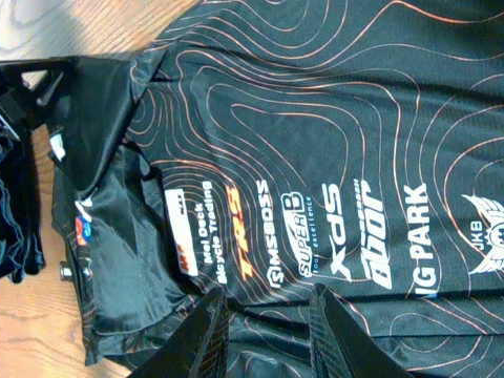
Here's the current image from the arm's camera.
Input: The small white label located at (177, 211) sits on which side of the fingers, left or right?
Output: The small white label located at (177, 211)? left.
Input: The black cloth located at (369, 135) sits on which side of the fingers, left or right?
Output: The black cloth located at (369, 135)? right.
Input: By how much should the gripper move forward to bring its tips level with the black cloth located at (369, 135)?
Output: Roughly 13.3 cm ahead of the tips.
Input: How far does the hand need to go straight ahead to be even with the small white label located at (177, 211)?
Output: I'd say 21.7 cm.
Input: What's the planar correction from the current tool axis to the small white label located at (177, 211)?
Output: Move 8.7 cm left and 8.6 cm down.
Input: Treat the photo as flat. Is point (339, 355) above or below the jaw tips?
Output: Point (339, 355) appears below the jaw tips in the photo.
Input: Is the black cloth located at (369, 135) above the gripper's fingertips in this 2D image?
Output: Yes.
